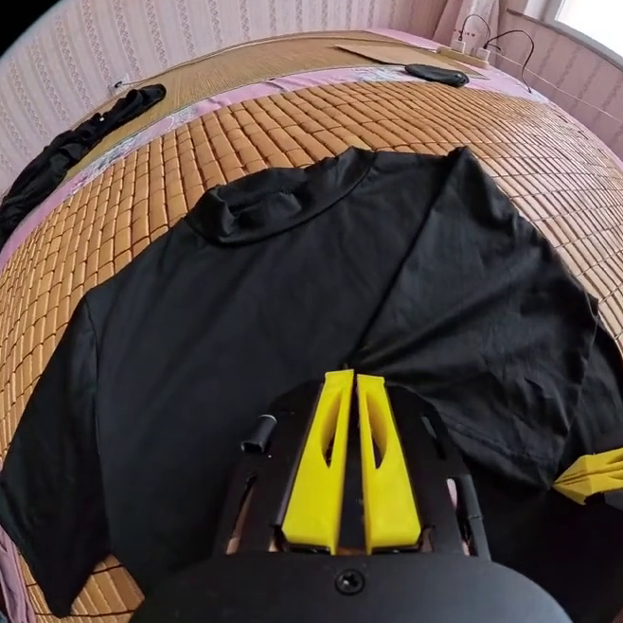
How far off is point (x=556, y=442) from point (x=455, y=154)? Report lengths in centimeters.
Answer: Close to 29.8cm.
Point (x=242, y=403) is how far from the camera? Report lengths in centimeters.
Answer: Point (x=242, y=403) sits about 16.9cm away.
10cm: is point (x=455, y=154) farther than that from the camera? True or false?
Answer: True
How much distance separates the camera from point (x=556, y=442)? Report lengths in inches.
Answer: Roughly 4.7in from the viewpoint.
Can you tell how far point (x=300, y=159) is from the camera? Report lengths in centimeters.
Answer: 28.7cm from the camera.
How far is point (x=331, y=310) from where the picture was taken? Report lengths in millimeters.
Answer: Around 197mm.
